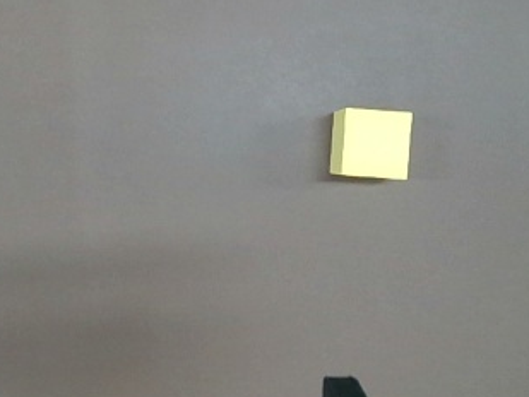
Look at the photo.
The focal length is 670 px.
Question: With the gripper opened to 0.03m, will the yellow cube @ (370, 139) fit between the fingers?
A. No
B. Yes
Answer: A.

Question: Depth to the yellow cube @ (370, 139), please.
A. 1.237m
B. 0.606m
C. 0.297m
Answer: B.

